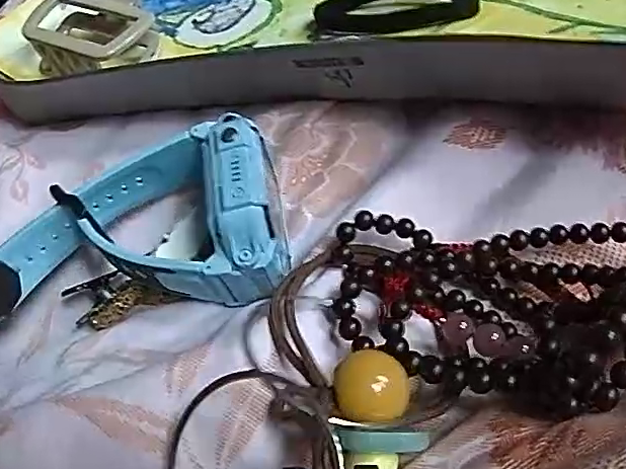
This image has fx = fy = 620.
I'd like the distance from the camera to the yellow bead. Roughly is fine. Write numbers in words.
thirteen centimetres
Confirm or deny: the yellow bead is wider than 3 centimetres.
no
